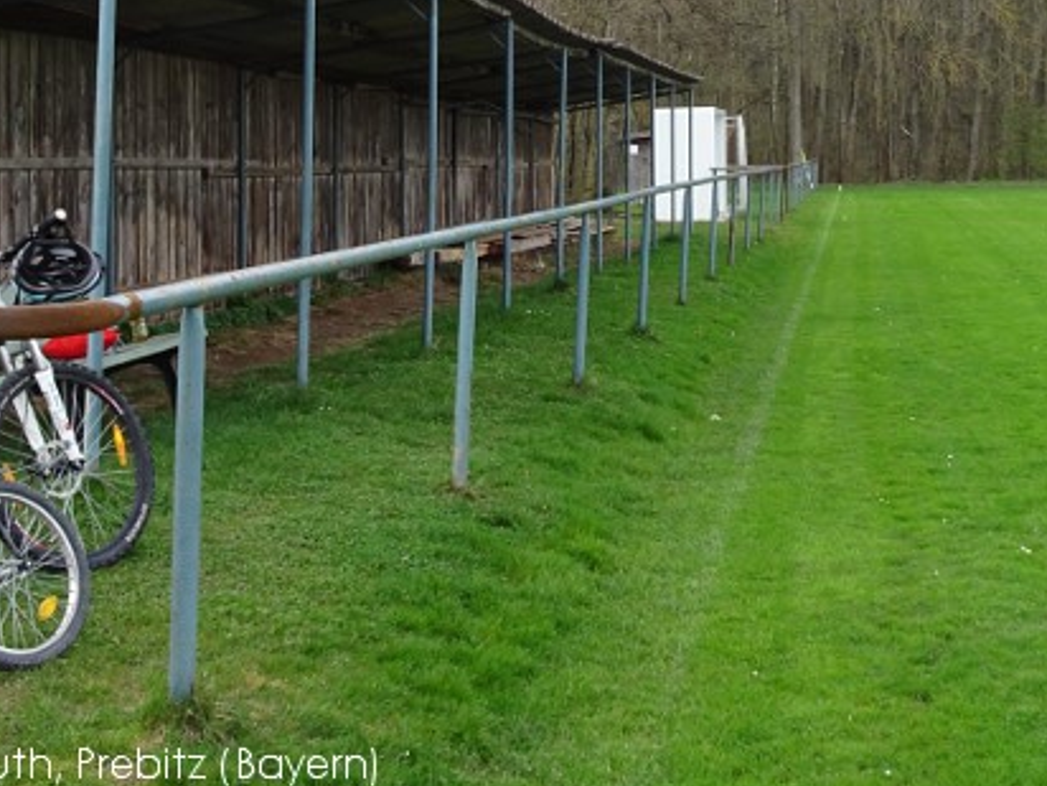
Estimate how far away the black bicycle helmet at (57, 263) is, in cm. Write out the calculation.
Opposite edges: (21, 296), (85, 244)
Actual span ≈ 28.1 cm
Span in pixels = √((85 - 21)² + (296 - 244)²) = 82 px
Focal length ≈ 1420 px
Depth = focal length × actual span / span in pixels = 1420 × 28.1 / 82 = 486.6 cm
